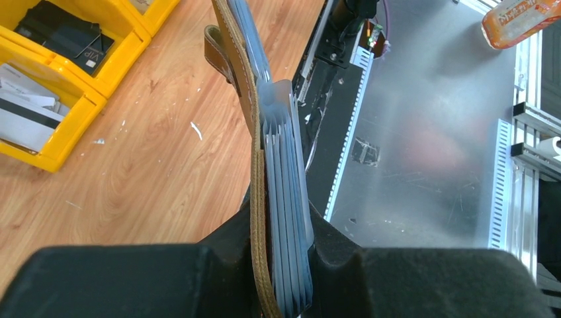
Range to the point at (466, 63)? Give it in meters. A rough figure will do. about 0.67 meters
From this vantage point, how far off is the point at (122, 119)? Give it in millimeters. about 427 millimeters
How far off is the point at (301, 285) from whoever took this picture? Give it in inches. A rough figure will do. about 3 inches
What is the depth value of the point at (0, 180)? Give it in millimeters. about 367 millimeters
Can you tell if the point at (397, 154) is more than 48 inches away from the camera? no
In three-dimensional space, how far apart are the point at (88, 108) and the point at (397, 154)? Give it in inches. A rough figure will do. about 20 inches
